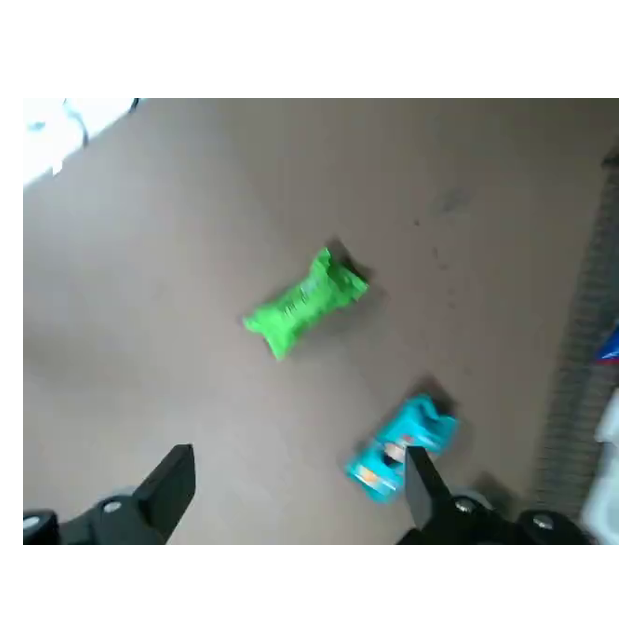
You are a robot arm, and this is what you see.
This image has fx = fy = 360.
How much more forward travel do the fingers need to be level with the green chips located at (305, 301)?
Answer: The green chips located at (305, 301): 203 mm.
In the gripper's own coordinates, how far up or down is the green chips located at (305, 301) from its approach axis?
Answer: A correction of 53 mm up.
